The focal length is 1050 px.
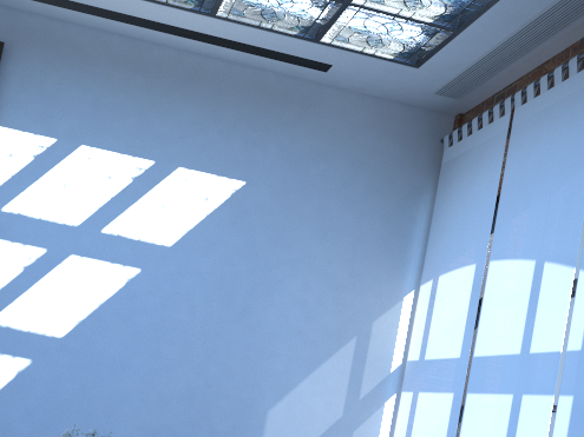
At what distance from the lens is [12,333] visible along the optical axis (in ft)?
25.3

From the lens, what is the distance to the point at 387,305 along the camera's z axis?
8444 mm

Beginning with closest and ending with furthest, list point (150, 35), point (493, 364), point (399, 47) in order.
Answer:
point (493, 364)
point (399, 47)
point (150, 35)

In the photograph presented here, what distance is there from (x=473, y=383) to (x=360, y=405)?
59.5 inches

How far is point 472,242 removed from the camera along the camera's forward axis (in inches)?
299

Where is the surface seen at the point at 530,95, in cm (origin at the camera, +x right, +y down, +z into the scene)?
(157, -80, 722)

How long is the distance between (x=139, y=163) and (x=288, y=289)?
1527 millimetres

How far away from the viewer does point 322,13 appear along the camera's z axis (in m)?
7.26

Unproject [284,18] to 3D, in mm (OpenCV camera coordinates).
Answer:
(-57, -1380, 7447)

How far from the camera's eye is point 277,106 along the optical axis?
848cm

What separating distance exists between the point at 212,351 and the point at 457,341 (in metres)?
1.89

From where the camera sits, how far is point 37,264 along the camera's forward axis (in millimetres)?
7843

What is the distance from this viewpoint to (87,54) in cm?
819

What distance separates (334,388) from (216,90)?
8.33 feet

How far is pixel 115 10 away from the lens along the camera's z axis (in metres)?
7.78

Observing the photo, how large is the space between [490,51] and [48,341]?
3.79 meters

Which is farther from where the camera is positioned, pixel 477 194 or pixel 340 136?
pixel 340 136

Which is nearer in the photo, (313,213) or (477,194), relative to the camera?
(477,194)

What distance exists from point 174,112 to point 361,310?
85.0 inches

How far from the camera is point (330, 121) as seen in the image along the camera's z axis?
857 centimetres

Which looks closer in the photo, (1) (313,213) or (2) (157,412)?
(2) (157,412)

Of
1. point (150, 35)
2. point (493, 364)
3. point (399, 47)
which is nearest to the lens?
point (493, 364)

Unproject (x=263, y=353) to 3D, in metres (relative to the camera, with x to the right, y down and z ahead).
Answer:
(-0.22, 1.06, 8.15)
